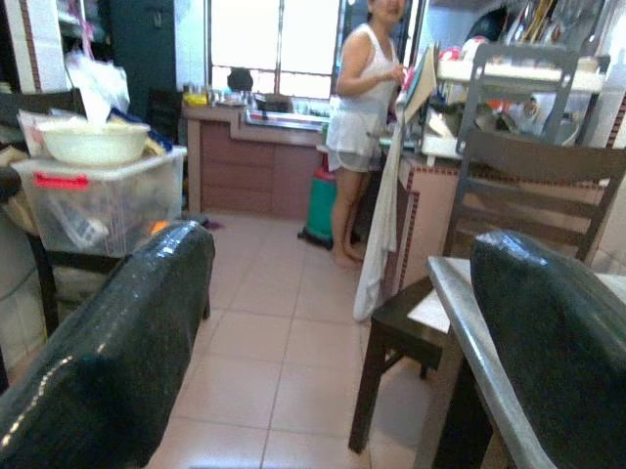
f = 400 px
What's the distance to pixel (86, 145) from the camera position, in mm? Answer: about 939 mm
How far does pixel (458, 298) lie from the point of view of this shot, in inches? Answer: about 15.5 in
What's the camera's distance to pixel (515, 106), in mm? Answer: about 1192 mm
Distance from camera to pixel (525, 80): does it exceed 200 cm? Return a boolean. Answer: false
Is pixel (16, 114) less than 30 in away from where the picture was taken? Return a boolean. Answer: false
